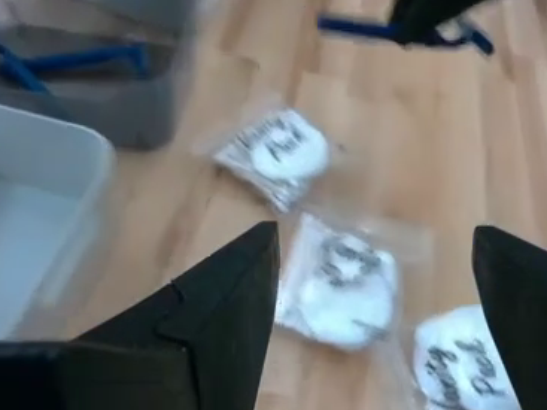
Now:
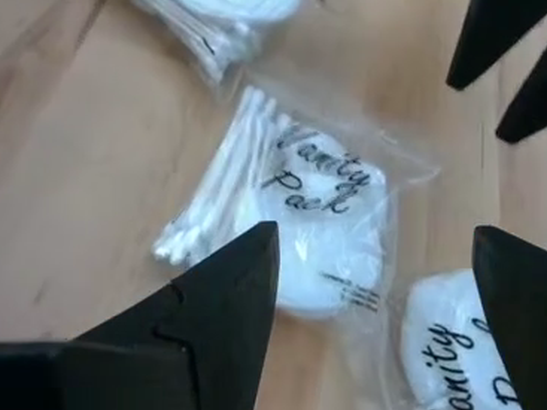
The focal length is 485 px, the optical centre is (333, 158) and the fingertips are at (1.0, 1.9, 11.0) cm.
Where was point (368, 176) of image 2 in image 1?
[380, 259]
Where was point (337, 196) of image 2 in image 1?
[360, 273]
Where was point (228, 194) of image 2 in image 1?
[295, 282]
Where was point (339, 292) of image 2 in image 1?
[363, 332]
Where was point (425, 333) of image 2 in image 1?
[426, 353]
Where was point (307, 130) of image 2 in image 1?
[341, 235]
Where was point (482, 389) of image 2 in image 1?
[464, 385]
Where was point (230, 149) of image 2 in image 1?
[295, 254]
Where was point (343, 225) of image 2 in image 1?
[366, 291]
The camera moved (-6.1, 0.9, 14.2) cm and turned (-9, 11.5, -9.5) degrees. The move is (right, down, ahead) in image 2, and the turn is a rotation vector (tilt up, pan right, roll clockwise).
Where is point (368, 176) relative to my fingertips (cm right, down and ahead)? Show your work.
Match in image 1: (380, 259)
Lens distortion: small
Without the rotation = (380, 259) rotated by (9, -11.5, 9.5) degrees = (272, 180)
Parallax in x = 272 − 368 = -96 px
Pixels from centre = 272 − 333 = -61 px
Depth = (focal length × move right − pixels from centre × move ahead) / parallax = (485 × (-6.1) − (-61) × 14.2) / (-96) = (-2958.5 − (-866.2)) / (-96) = -2092.3 / (-96) = 21.8 cm
Right of the camera = (x − centre x) × depth / focal length = (368 − 333) × 21.8 / 485 = 1.6 cm
Down from the camera = (y − centre y) × depth / focal length = (176 − 158) × 21.8 / 485 = 0.8 cm
From the fingertips = (right, down, depth) − fingertips = (1.6, 0.8, 21.8) − (1.0, 1.9, 11.0) = (0.6, -1.1, 10.8) cm
Is that point where the fingertips would close? no
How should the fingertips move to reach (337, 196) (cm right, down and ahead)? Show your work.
Match in image 1: (360, 273)
Lens distortion: small
Without the rotation = (360, 273) rotated by (9, -11.5, 9.5) degrees = (250, 191)
Parallax in x = 250 − 337 = -87 px
Pixels from centre = 250 − 333 = -83 px
Depth = (focal length × move right − pixels from centre × move ahead) / parallax = (485 × (-6.1) − (-83) × 14.2) / (-87) = (-2958.5 − (-1178.6)) / (-87) = -1779.9 / (-87) = 20.5 cm
Right of the camera = (x − centre x) × depth / focal length = (337 − 333) × 20.5 / 485 = 0.2 cm
Down from the camera = (y − centre y) × depth / focal length = (196 − 158) × 20.5 / 485 = 1.6 cm
From the fingertips = (right, down, depth) − fingertips = (0.2, 1.6, 20.5) − (1.0, 1.9, 11.0) = (-0.8, -0.3, 9.5) cm
Is that point where the fingertips would close? no
